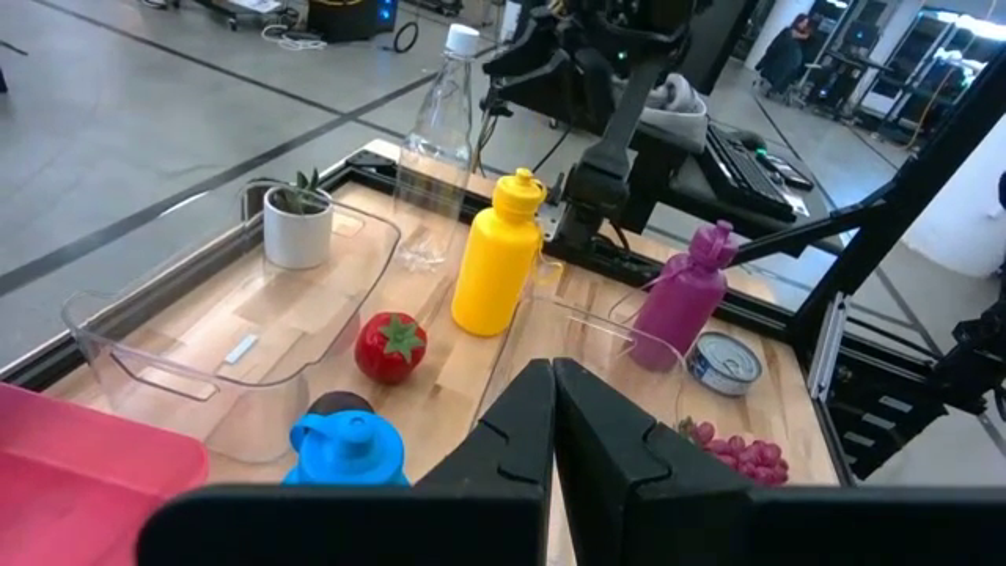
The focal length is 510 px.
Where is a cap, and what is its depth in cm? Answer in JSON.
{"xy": [519, 195], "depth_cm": 50.1}
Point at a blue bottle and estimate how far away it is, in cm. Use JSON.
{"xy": [348, 442], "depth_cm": 22.1}
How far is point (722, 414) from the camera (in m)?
0.597
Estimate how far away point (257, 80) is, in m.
3.242
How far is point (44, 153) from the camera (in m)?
2.087
